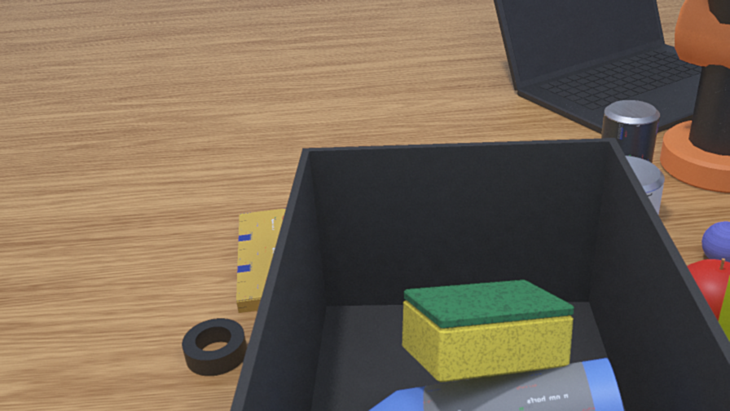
In this picture, how far from the camera is the sponge @ (486,329)? -> The photo places the sponge @ (486,329) at a depth of 40.9cm.
is the laptop @ (595,59) further away than 60cm from cam
True or false? -> True
Tell me how far into the scene the spot at pixel (410,311) sits, measured from the camera. -> Seen from the camera, the spot at pixel (410,311) lies at a depth of 44.1cm.
Depth estimate for the spot at pixel (424,238), please. -> From the lens, the spot at pixel (424,238) is about 64.5cm away.
Is it more than 200cm from the camera to the spot at pixel (481,18)? True or false? -> False
Camera distance of the spot at pixel (460,366)? -> The spot at pixel (460,366) is at a depth of 40.8cm.
Now find how far the sponge @ (486,329) is from the laptop @ (595,59). -> The straight-line distance between the laptop @ (595,59) and the sponge @ (486,329) is 86.7cm.
